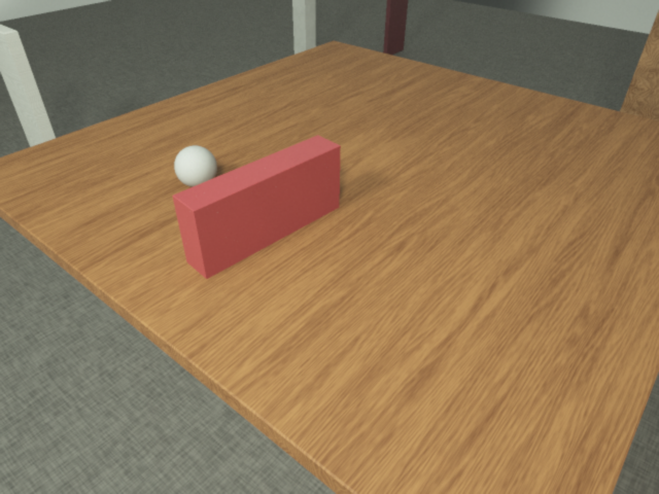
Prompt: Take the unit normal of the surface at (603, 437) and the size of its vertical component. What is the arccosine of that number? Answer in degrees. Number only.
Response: 0

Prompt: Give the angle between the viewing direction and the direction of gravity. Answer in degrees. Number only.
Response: 52

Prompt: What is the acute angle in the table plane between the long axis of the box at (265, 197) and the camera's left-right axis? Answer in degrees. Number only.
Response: 44

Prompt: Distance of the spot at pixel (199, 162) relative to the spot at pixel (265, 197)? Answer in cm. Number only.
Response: 19.8

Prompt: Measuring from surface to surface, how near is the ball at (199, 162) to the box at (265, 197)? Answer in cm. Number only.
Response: 13.7

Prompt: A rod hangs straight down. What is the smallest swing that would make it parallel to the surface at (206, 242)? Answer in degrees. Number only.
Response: 0

